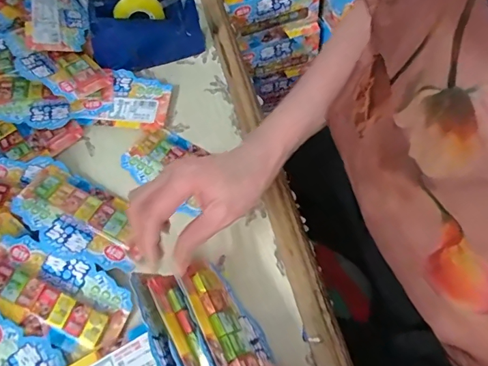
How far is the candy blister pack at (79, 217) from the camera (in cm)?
41.7
